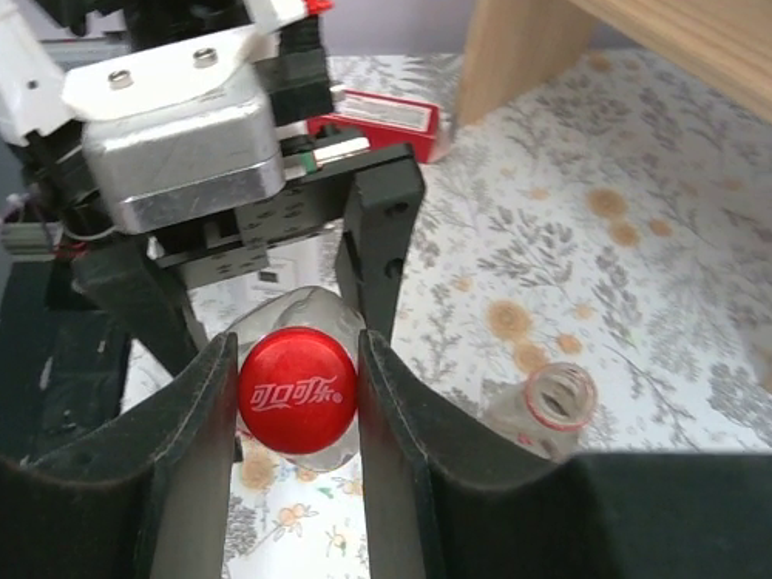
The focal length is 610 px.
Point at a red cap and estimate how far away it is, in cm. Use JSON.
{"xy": [298, 372], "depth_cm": 13.5}
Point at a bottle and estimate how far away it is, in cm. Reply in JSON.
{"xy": [298, 338], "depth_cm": 13.7}
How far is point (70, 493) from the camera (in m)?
0.038
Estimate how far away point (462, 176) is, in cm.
63.8
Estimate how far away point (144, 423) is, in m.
0.089
